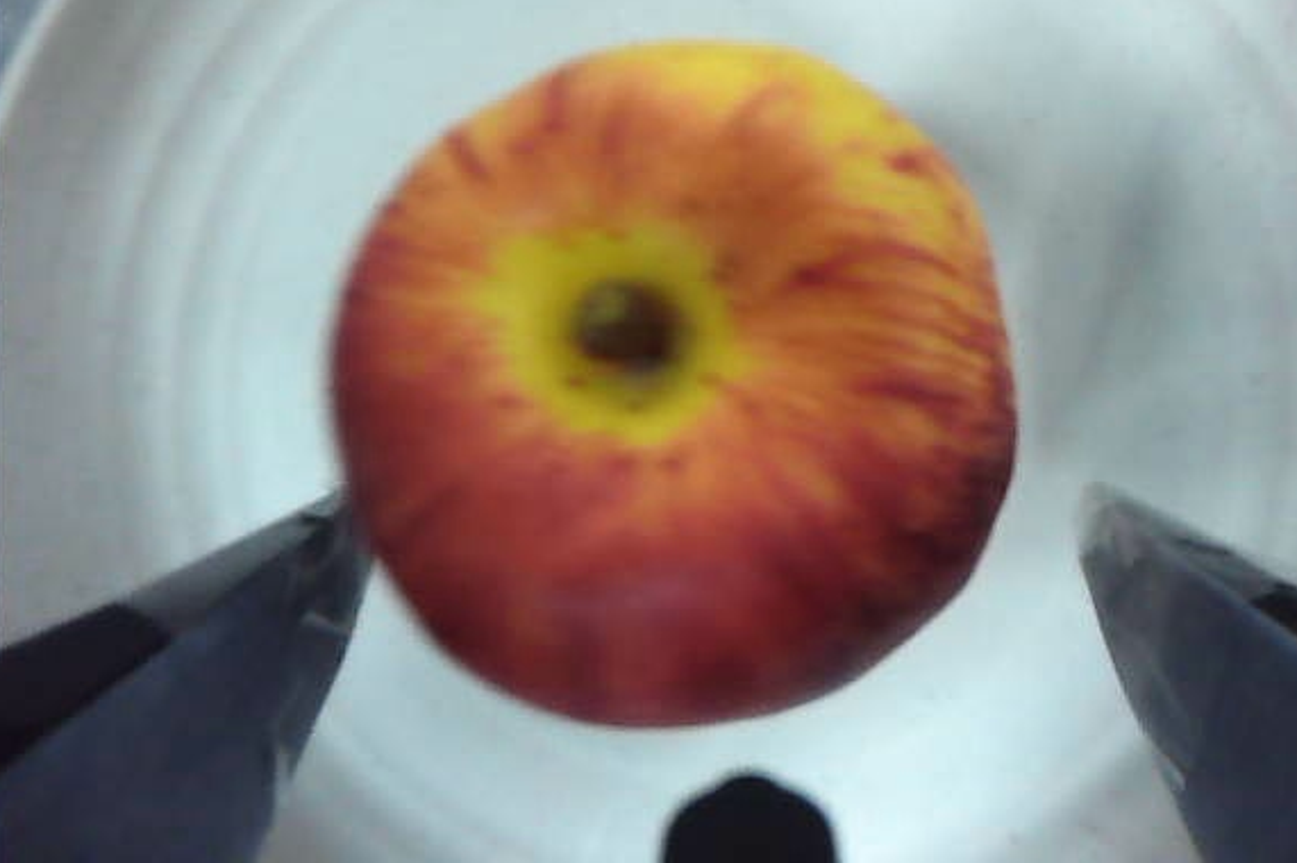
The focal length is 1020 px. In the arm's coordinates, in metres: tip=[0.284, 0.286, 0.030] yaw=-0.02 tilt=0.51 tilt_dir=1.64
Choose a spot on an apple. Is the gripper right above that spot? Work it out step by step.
Apple: at (673, 380)
Where the gripper would land: (732, 512)
Error right in the image ≈ -0.004 m
Error up in the image ≈ 0.014 m
Image right, in the arm's axes = (cos(yaw), sin(yaw)) = (cos(-0.02), sin(-0.02)) = (1.000, -0.020)
Image up, in the arm's axes = (-sin(yaw), cos(yaw)) = (0.020, 1.000)
Move = error right * image right + error up * image up = -0.004 * (1.000, -0.020) + 0.014 * (0.020, 1.000) = (-0.004, 0.014) m
Goal = tip + move = (0.284, 0.286) + (-0.004, 0.014) = (0.280, 0.300) m
Length of the move = sqrt((-0.004)^2 + 0.014^2) = 0.015 m
Lined up (within 0.02 m)? 0.015 < 0.02, so yes
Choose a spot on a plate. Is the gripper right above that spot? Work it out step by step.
Plate: at (1161, 39)
Where the gripper would land: (732, 512)
Error right in the image ≈ 0.065 m
Error up in the image ≈ 0.072 m
Image right, in the arm's axes = (cos(yaw), sin(yaw)) = (cos(-0.02), sin(-0.02)) = (1.000, -0.020)
Image up, in the arm's axes = (-sin(yaw), cos(yaw)) = (0.020, 1.000)
Move = error right * image right + error up * image up = 0.065 * (1.000, -0.020) + 0.072 * (0.020, 1.000) = (0.066, 0.071) m
Goal = tip + move = (0.284, 0.286) + (0.066, 0.071) = (0.350, 0.357) m
Length of the move = sqrt(0.066^2 + 0.071^2) = 0.097 m
Lined up (within 0.02 m)? 0.097 >= 0.02, so no
